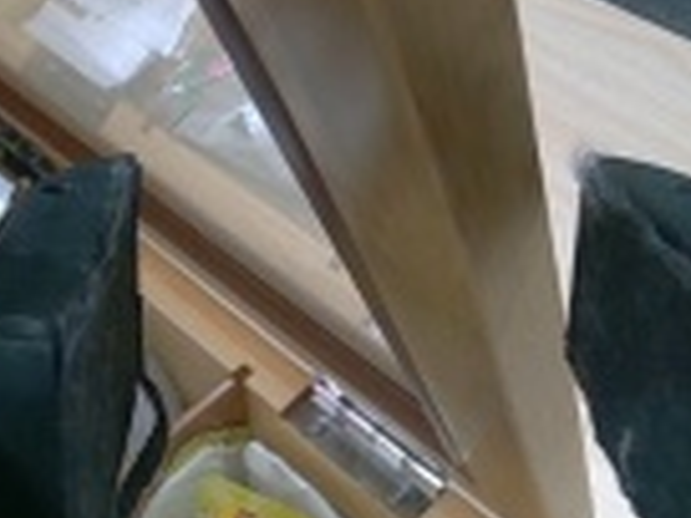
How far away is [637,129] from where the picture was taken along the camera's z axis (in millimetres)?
423

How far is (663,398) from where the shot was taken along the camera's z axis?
0.087 metres

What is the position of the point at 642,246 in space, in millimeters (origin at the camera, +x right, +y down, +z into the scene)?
(23, -1, 89)

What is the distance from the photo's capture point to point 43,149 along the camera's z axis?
0.303 metres

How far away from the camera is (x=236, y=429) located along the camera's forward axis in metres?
0.261

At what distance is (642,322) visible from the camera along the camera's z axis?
3.55 inches

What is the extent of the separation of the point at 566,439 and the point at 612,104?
0.852ft

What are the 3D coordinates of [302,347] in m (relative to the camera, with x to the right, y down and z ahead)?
(-0.010, 0.020, 0.260)

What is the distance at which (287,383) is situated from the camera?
0.842ft

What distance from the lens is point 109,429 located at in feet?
0.277

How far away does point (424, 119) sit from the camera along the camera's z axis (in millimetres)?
108

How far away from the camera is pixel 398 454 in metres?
0.247

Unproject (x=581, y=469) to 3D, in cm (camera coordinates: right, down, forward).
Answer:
(4.4, 3.9, 21.6)
